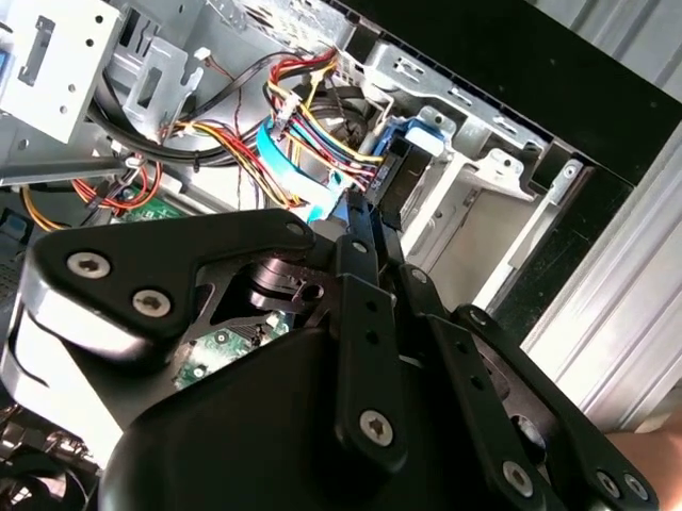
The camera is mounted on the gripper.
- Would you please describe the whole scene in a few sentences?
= A black gripper with bolted finger links fills the lower part of the view, in front of an open electronics case. Inside the case are metal brackets, bundles of coloured wires, a blue ribbon-like strip and parts of green circuit boards. Ribbed, silvery-grey surfaces are visible on the right, along with a bit of skin at the edge.
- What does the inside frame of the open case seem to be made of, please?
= Grey sheet metal
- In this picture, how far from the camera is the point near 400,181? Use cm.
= 19
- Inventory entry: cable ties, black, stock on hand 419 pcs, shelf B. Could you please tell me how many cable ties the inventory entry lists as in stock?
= 419 pcs
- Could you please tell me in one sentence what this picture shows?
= A black robotic gripper is reaching into an open metal chassis filled with coloured wires and electronic parts.
